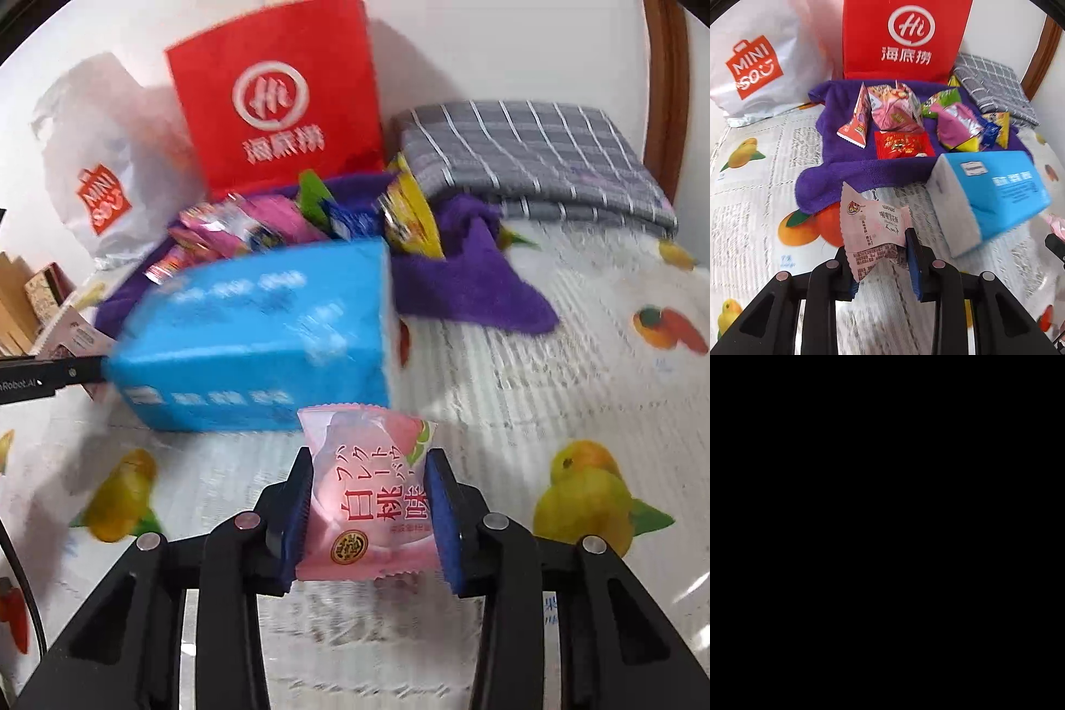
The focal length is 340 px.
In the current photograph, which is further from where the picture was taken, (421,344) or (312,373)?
(421,344)

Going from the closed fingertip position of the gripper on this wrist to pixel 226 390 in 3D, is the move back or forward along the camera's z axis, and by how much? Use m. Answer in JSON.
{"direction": "forward", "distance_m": 0.021}

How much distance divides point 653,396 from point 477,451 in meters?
0.120

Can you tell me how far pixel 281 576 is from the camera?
0.062 metres

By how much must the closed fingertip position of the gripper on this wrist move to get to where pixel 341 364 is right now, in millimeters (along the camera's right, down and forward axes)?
(-13, -39, 3)

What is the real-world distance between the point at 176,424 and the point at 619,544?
235mm

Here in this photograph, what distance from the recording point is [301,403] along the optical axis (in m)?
0.148

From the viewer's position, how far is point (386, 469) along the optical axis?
3.89 inches

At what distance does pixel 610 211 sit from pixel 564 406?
26.8 centimetres

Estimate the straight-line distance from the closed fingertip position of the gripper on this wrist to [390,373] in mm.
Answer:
40

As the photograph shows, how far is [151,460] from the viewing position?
0.167 m

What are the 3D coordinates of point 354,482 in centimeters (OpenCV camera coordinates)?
(0.0, 3.8, 9.6)

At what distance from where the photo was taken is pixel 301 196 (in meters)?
0.273

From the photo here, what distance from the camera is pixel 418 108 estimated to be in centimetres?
37.5

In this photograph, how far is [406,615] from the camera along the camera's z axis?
0.096m

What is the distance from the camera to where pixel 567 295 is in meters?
0.208

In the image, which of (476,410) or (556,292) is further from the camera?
(556,292)

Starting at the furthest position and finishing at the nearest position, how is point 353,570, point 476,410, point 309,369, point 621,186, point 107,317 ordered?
point 621,186, point 107,317, point 476,410, point 309,369, point 353,570

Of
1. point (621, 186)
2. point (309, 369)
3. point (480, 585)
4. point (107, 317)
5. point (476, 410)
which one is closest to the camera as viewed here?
point (480, 585)

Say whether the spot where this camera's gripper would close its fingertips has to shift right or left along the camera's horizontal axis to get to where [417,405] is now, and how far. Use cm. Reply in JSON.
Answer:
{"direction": "right", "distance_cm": 2.4}

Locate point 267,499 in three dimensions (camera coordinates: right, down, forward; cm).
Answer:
(-2.5, 4.0, 8.6)

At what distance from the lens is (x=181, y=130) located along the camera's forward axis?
1.197 feet

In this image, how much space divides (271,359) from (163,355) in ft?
0.188

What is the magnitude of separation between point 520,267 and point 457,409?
0.145 m

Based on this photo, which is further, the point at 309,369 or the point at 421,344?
the point at 421,344

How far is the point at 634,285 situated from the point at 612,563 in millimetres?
261

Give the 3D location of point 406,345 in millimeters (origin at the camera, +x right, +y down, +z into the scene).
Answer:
(31, -6, 198)
